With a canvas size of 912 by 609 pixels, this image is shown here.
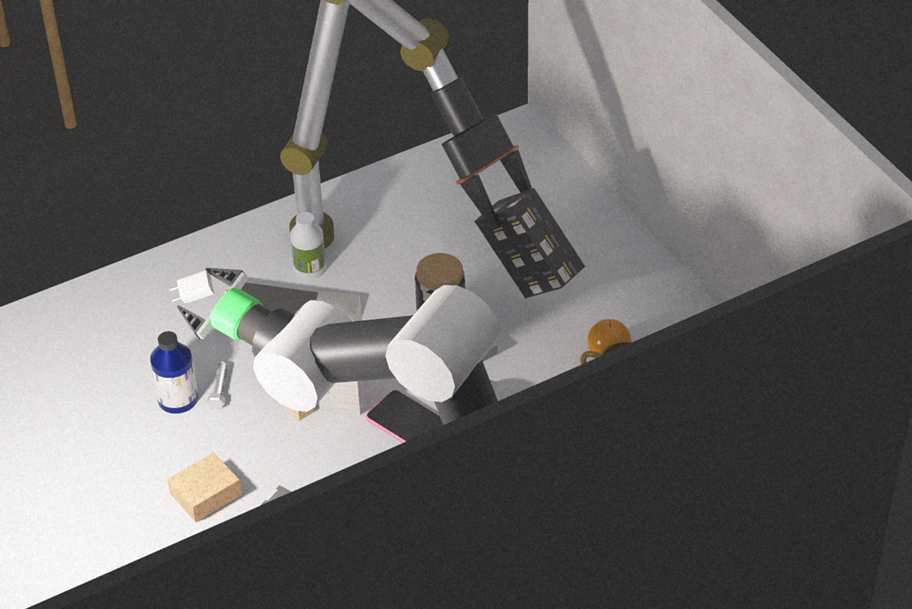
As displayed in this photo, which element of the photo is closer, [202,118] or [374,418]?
[374,418]

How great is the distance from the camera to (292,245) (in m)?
3.42

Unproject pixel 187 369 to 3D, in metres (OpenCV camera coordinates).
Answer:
(-0.414, 0.099, 3.203)

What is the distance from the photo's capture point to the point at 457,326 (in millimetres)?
2734

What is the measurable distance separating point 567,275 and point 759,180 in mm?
351

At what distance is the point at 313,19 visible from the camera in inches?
207.86

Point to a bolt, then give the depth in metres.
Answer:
(218, 389), 3.265 metres

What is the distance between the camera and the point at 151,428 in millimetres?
3236

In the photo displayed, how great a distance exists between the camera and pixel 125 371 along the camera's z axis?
10.900 feet

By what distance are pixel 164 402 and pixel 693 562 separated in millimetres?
866

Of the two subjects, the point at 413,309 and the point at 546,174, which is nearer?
the point at 413,309

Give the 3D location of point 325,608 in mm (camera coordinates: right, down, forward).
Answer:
(-163, 378, 2583)

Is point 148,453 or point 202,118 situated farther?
point 202,118

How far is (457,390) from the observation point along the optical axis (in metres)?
2.77

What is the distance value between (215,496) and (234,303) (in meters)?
0.32

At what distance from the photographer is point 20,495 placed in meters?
3.15

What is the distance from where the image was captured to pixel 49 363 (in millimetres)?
3338

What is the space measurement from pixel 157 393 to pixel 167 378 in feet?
0.19

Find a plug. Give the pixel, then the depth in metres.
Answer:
[194, 287], 3.009 metres
